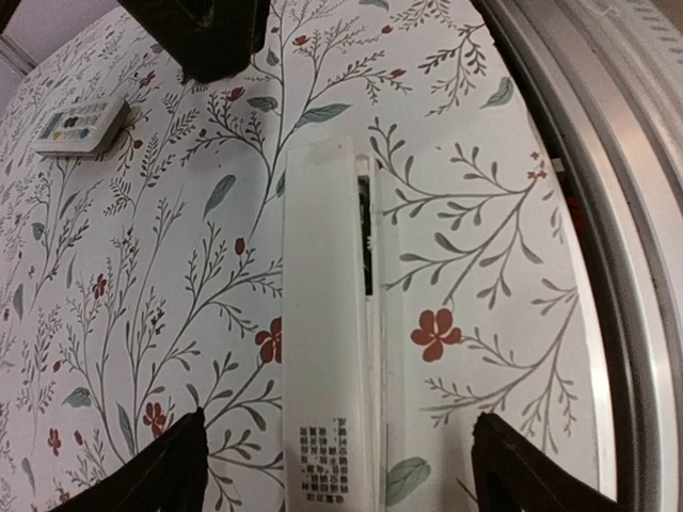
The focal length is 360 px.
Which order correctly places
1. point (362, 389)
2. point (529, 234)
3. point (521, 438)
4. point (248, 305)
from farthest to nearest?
point (248, 305), point (529, 234), point (362, 389), point (521, 438)

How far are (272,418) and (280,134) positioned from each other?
13.6cm

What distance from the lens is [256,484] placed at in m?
0.122

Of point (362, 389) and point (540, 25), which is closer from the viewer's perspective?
point (362, 389)

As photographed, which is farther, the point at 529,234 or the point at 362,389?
the point at 529,234

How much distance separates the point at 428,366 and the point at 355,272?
0.146 ft

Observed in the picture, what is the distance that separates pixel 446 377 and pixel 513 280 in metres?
0.044

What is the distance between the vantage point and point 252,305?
151mm

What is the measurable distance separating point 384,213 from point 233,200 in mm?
76

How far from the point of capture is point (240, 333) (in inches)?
5.81

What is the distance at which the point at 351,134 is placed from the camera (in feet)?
0.556

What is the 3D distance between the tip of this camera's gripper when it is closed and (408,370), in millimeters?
41

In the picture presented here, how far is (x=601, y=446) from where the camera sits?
0.310 ft

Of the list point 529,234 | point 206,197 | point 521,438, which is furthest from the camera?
point 206,197

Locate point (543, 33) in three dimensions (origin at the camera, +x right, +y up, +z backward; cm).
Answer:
(12.0, 12.8, -16.4)

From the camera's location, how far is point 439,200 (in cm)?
14.6

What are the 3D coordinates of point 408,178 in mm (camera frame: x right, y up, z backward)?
(30, 31, -153)

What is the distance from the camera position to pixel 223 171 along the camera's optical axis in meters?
0.184

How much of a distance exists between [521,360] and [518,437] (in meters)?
0.046

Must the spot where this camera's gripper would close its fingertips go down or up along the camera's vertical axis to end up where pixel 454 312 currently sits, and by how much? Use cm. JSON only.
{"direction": "up", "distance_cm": 3.0}

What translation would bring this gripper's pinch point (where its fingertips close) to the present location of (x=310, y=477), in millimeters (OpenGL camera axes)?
(-9, -16, -1)

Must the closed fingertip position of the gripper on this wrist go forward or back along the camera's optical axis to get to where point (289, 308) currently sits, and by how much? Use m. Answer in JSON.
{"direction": "forward", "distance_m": 0.024}

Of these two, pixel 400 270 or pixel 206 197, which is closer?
pixel 400 270

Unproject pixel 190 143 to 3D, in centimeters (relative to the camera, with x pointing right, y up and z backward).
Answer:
(-9.0, 6.5, -20.1)

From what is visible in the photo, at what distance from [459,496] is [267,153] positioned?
0.175 metres

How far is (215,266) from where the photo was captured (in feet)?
0.536

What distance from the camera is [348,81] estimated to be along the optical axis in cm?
18.4
